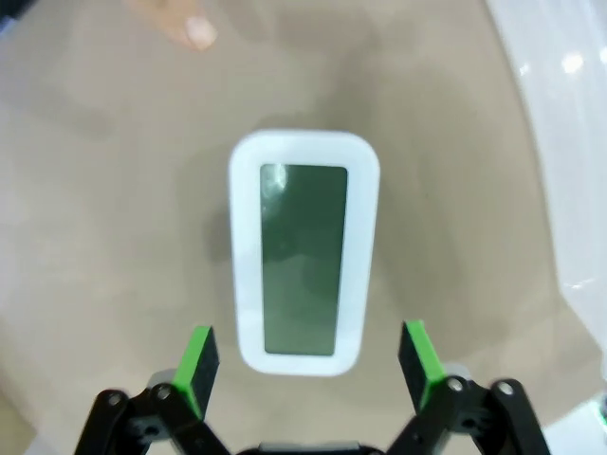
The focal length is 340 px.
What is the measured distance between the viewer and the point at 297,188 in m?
0.158

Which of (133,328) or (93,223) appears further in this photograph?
(133,328)

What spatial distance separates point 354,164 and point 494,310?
174 millimetres

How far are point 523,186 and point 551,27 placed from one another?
11.8cm

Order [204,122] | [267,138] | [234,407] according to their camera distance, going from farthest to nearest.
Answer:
[234,407] > [204,122] > [267,138]

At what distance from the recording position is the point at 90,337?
9.85 inches

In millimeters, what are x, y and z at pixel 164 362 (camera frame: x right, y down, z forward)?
(-115, 106, 256)

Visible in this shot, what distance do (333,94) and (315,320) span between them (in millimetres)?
127

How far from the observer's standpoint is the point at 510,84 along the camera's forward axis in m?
0.177

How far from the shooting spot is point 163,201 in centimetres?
20.8

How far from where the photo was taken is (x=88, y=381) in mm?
271

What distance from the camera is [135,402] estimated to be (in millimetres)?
89

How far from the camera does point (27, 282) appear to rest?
233mm

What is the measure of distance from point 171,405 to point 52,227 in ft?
0.675

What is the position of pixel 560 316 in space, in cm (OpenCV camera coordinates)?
(22.5, 7.2, 23.8)

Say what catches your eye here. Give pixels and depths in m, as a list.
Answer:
- clock [304, 250]: 0.169 m

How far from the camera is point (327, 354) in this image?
0.191 m
